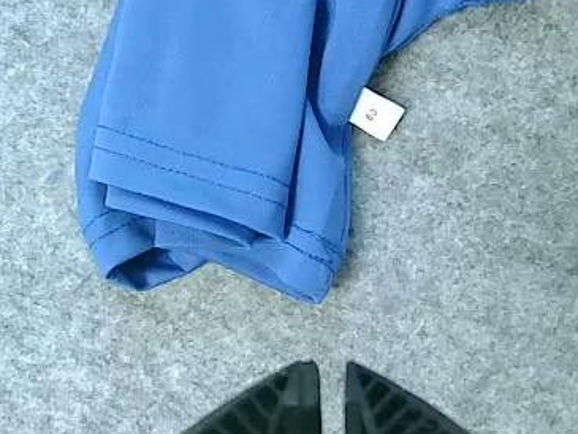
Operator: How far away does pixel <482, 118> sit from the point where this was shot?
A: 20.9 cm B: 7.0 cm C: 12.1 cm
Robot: A: 20.9 cm
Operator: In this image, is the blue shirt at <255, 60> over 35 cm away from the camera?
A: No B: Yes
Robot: A: No
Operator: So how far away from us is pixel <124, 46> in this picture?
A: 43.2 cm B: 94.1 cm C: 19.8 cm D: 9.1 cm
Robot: C: 19.8 cm
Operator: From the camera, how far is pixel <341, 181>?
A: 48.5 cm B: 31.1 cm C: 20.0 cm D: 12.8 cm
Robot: C: 20.0 cm
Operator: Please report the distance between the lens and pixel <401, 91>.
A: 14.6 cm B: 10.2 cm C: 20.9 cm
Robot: C: 20.9 cm
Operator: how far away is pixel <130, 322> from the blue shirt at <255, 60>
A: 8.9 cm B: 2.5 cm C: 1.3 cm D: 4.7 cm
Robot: A: 8.9 cm
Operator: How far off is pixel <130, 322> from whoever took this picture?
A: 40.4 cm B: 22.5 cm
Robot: B: 22.5 cm
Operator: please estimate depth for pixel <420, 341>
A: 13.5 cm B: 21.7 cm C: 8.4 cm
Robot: B: 21.7 cm
